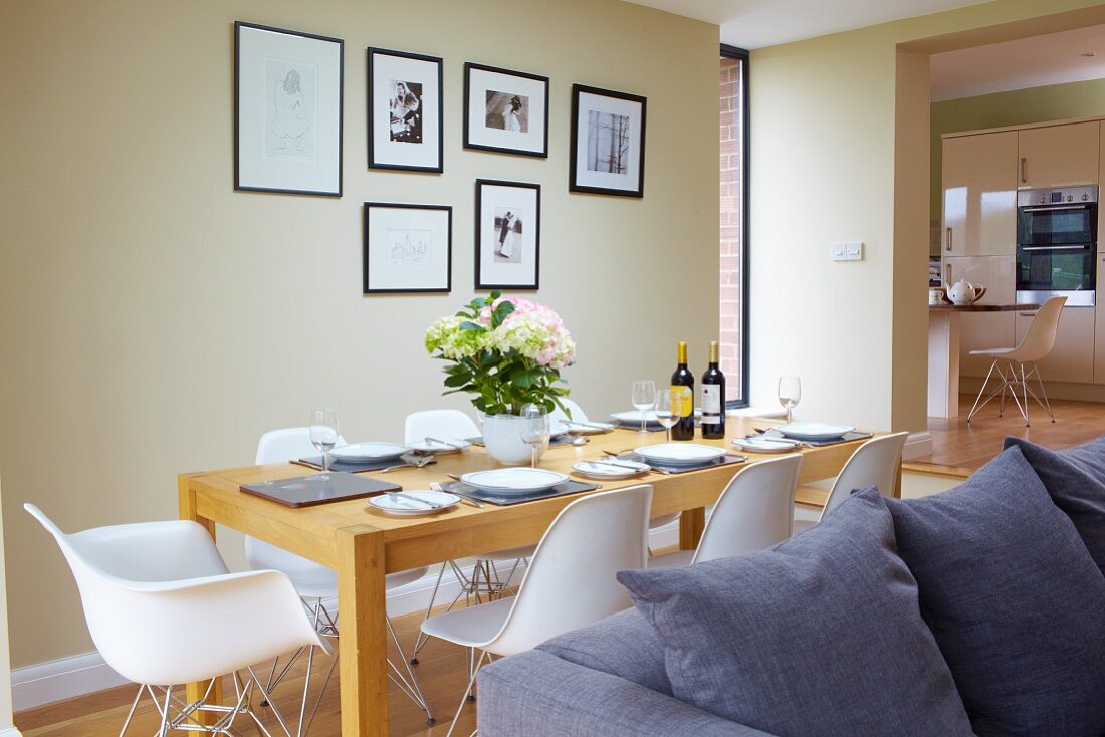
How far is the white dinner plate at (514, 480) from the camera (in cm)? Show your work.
Endpoints: (462, 483), (568, 475)
True span ≈ 25.5 cm
Span in the image = √((568 - 462)² + (483 - 475)²) = 106 px
Focal length ≈ 1030 px
Depth = focal length · true span / span in the image = 1030 · 25.5 / 106 = 247.8 cm
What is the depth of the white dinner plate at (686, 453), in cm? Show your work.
Endpoints: (633, 453), (726, 453)
True span ≈ 25.6 cm
Span in the image = 726 - 633 = 93 px
Depth = focal length · true span / span in the image = 1030 · 25.6 / 93 = 283.5 cm
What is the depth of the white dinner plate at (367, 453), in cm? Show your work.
Endpoints: (328, 455), (407, 448)
True span ≈ 21.9 cm
Span in the image = √((407 - 328)² + (455 - 448)²) = 79 px
Depth = focal length · true span / span in the image = 1030 · 21.9 / 79 = 285.5 cm
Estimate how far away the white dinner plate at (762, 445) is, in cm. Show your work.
Endpoints: (732, 443), (800, 446)
True span ≈ 20.3 cm
Span in the image = √((800 - 732)² + (446 - 443)²) = 68 px
Depth = focal length · true span / span in the image = 1030 · 20.3 / 68 = 307.5 cm
